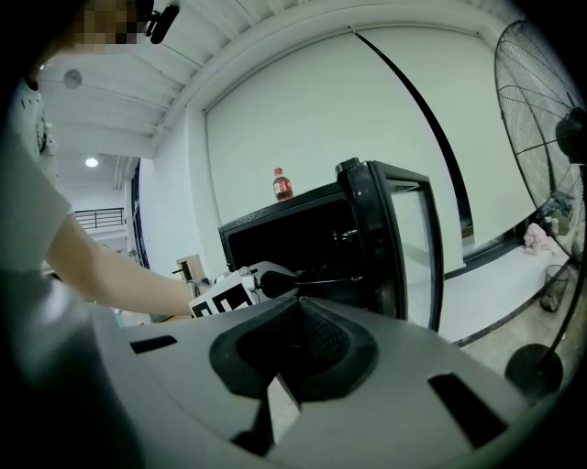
Between the spot at (219, 172) and the spot at (393, 304), the object deeper in the scene is the spot at (219, 172).
Between the spot at (174, 234) and the spot at (195, 186), the one that lies farther from the camera is the spot at (174, 234).
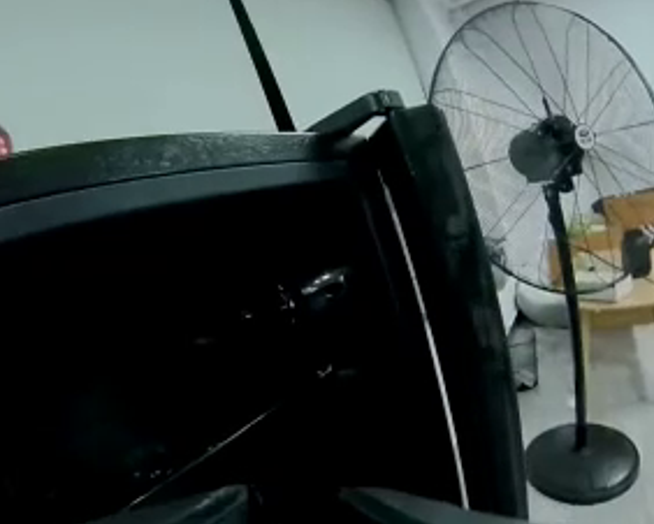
Between the spot at (307, 309) and the spot at (212, 165), the object deeper in the scene is the spot at (307, 309).
Between the spot at (573, 355) and the spot at (277, 73), the one that lies farther from the camera is the spot at (277, 73).
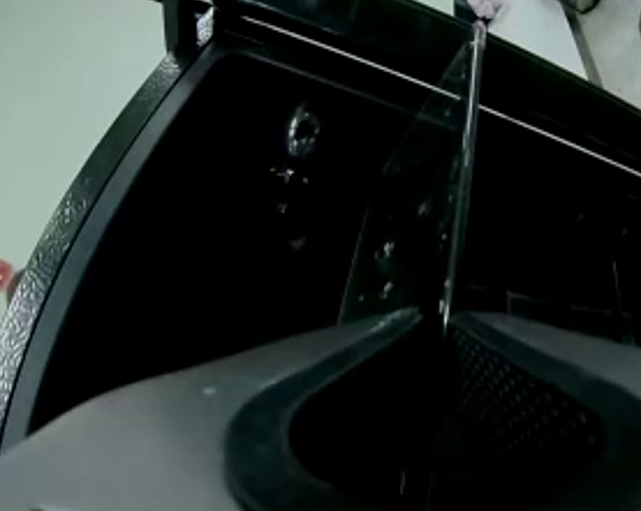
Between the spot at (487, 107) and the spot at (637, 52), the object deeper in the scene is the spot at (637, 52).
Between the spot at (528, 35) and the spot at (197, 35), the one that lies farther from the camera is the spot at (528, 35).
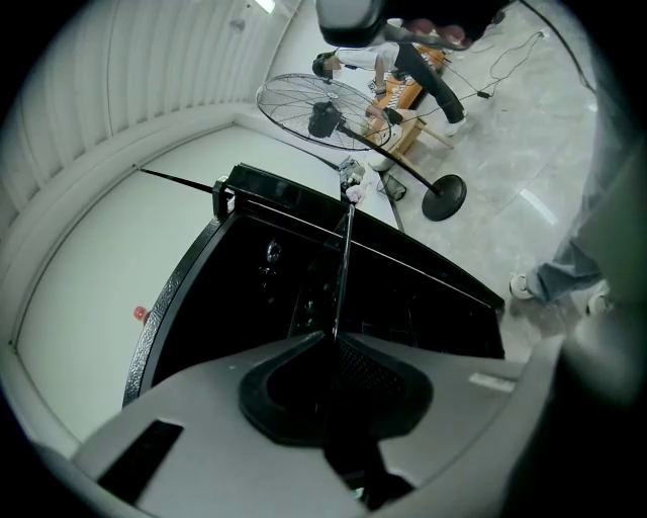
Between the spot at (191, 249) and the spot at (423, 193), the object deeper in the scene is the spot at (423, 193).
Between the spot at (251, 191) and the spot at (198, 206), the one that lies farther from the camera is the spot at (198, 206).
